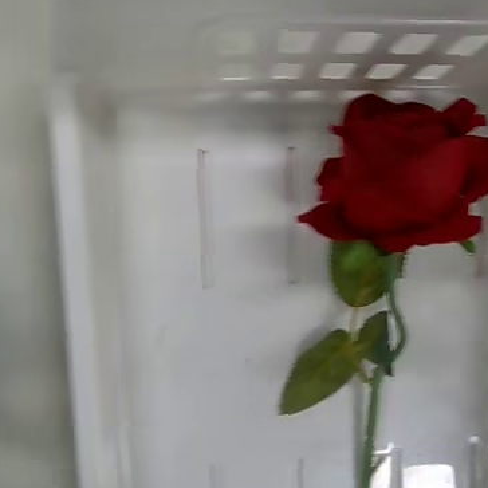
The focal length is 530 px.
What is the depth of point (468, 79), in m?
0.266
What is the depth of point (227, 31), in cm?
20.4
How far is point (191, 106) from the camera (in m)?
0.278
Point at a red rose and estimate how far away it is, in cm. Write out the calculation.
Position in the image: (390, 176)
Edge pixels: (383, 249), (435, 110)
Size in the image = sqrt((435 - 383)^2 + (249 - 110)^2) = 148 px
Physical size ≈ 6.4 cm
Distance = focal length * physical size / size in the image = 530 * 6.4 / 148 = 22.9 cm
